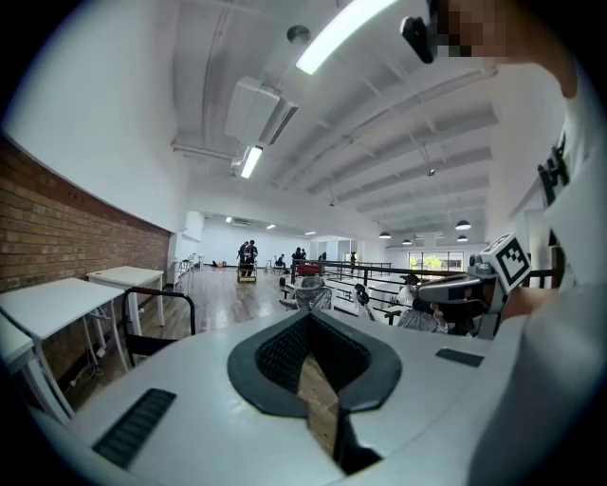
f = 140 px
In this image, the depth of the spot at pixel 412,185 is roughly 379 cm.
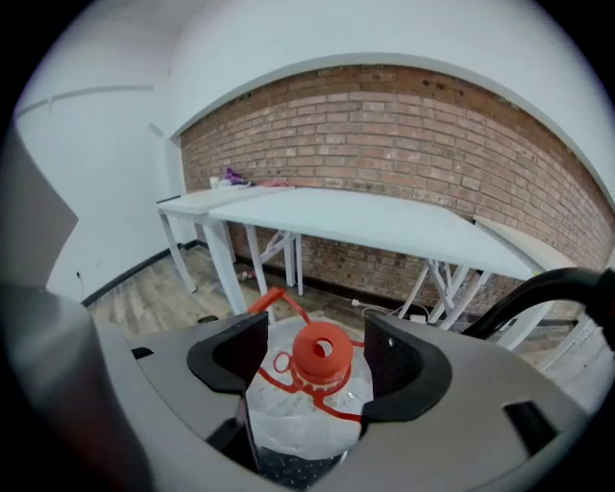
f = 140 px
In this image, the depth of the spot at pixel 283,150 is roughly 78 cm.
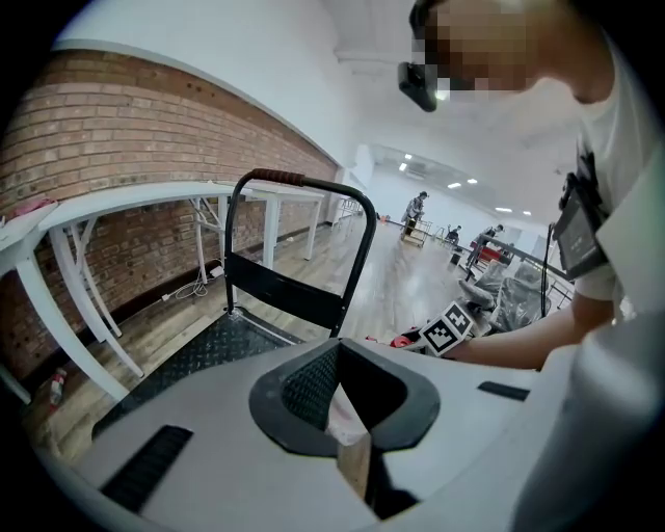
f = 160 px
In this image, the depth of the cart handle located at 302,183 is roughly 41 cm.
